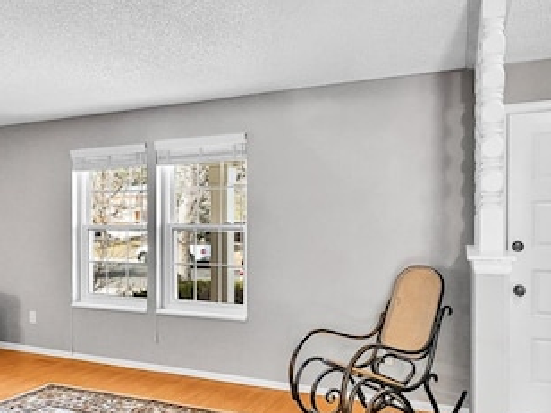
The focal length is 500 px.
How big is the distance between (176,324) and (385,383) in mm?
2097

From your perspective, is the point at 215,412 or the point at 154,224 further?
the point at 154,224

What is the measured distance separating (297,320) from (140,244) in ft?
5.56

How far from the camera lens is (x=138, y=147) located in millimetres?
4442

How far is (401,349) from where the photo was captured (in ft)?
10.2

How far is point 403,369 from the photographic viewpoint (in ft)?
11.5

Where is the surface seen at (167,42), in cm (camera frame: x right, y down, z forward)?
(-63, -94, 291)

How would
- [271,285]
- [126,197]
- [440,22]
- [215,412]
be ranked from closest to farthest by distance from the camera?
1. [440,22]
2. [215,412]
3. [271,285]
4. [126,197]

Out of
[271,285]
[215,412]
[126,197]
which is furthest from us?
[126,197]

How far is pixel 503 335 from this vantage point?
205cm

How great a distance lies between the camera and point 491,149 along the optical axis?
2.10 metres

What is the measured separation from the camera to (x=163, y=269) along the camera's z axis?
4.36 metres

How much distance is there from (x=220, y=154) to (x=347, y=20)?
1.74m

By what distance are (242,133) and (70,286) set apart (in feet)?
7.43

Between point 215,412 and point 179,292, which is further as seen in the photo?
point 179,292

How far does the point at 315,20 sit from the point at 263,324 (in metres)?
2.28

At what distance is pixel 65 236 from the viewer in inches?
187

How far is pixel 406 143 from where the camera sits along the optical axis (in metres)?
3.57

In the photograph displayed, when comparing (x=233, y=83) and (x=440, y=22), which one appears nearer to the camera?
(x=440, y=22)

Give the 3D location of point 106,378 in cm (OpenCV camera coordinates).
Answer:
(-141, 143, 405)

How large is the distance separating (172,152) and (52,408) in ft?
7.15

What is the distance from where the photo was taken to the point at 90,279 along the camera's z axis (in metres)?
4.77

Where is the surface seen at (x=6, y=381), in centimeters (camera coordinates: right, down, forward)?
(-218, 142, 390)
